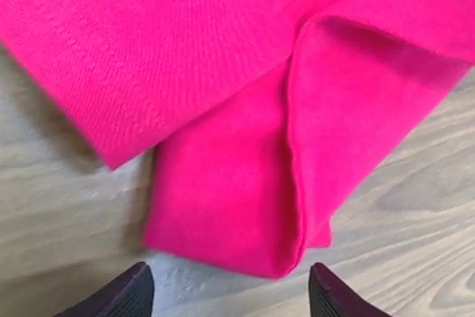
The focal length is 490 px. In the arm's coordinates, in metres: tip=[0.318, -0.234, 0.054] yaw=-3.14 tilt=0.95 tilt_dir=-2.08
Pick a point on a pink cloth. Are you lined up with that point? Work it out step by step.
Pink cloth: at (274, 44)
Spot straight below the gripper: (189, 263)
Gap right in the picture ≈ 0.025 m
Gap up in the picture ≈ 0.074 m
Picture right, in the arm's axes = (cos(yaw), sin(yaw)) = (cos(-3.14), sin(-3.14)) = (-1.000, -0.002)
Picture up, in the arm's axes = (-sin(yaw), cos(yaw)) = (0.002, -1.000)
Move = gap right · picture right + gap up · picture up = 0.025 · (-1.000, -0.002) + 0.074 · (0.002, -1.000) = (-0.025, -0.074) m
New position = tip + move = (0.318, -0.234) + (-0.025, -0.074) = (0.293, -0.308) m
Distance to move = √((-0.025)² + (-0.074)²) = 0.078 m
Lined up (within 0.02 m)? 0.078 ≥ 0.02, so no
